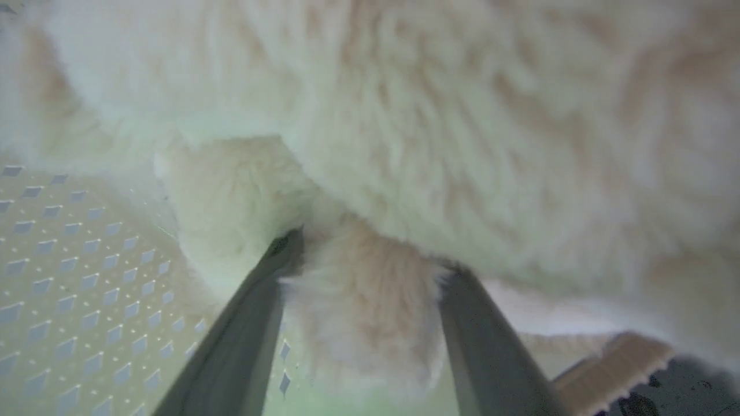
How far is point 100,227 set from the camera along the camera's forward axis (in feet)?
0.484

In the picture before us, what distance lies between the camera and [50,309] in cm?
12.1

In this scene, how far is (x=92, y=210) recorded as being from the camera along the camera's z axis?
14.7 cm
